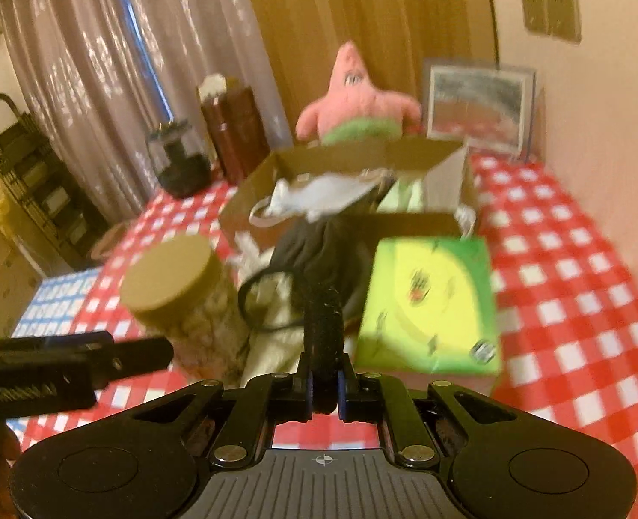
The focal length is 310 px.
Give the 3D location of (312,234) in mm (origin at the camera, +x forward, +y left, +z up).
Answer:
(272, 5, 21)

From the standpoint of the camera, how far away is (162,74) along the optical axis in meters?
1.327

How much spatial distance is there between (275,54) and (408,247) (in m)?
0.572

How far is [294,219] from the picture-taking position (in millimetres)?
380

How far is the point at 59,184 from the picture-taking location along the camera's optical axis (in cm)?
170.9

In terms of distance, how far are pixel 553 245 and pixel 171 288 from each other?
0.421 metres

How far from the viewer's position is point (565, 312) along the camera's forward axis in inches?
10.05

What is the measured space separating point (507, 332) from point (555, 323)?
0.057 meters

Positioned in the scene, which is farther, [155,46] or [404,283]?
[155,46]

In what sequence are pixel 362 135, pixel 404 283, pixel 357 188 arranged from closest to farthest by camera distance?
pixel 404 283
pixel 357 188
pixel 362 135

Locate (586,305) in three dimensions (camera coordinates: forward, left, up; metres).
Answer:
(0.252, -0.287, -0.042)

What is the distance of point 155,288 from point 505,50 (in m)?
0.754

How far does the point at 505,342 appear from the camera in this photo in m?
0.256

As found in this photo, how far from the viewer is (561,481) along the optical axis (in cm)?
3.5

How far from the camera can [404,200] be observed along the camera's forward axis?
0.398 m

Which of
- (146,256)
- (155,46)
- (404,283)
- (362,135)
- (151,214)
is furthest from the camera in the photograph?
(155,46)

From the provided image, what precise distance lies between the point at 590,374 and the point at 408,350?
0.199m

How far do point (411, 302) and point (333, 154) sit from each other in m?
0.391

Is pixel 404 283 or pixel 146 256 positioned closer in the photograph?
pixel 404 283

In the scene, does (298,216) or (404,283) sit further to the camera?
(298,216)

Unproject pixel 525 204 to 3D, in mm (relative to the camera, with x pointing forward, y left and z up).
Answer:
(395, -301, 86)

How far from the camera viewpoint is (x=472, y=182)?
347 millimetres

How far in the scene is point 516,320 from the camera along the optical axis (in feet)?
0.882
